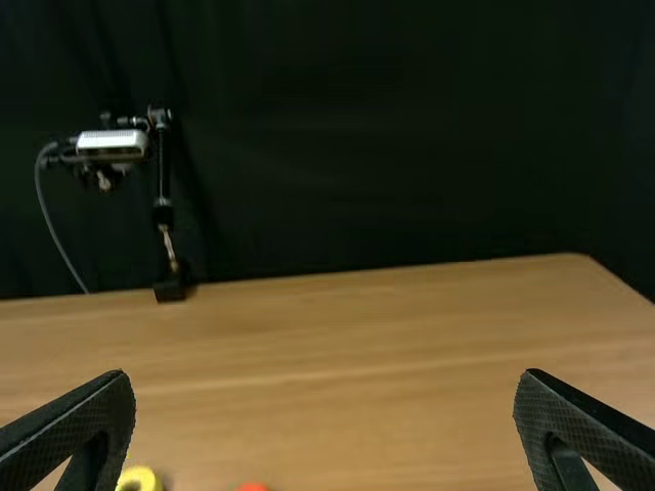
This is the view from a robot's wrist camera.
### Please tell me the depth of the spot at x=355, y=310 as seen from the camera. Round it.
59 cm

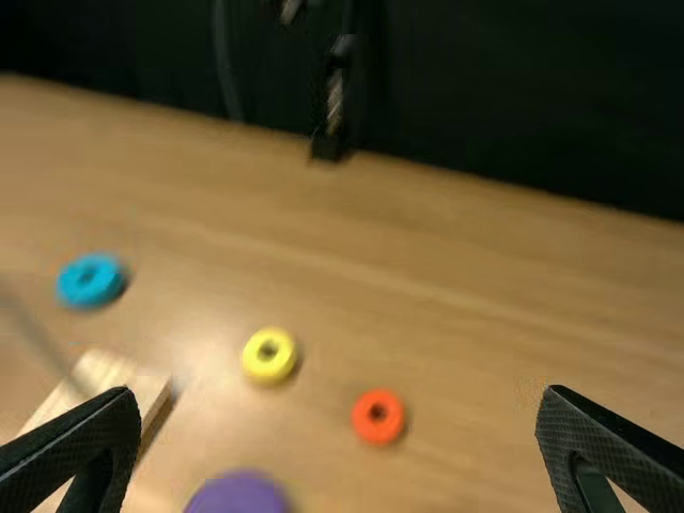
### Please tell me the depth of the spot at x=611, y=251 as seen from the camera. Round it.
52 cm

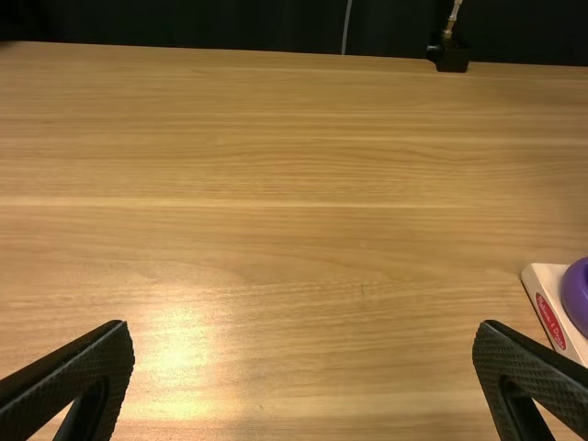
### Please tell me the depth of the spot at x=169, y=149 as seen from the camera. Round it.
36 cm

